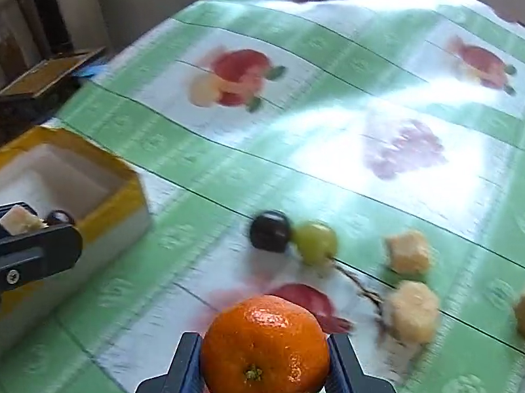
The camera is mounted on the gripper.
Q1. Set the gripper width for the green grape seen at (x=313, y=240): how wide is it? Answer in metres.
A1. Just about 0.024 m.

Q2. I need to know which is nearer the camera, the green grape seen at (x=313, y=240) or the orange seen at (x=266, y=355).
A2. Looks like the orange.

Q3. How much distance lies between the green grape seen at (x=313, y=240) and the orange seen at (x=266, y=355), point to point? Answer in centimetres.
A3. Around 13.5 cm, point to point.

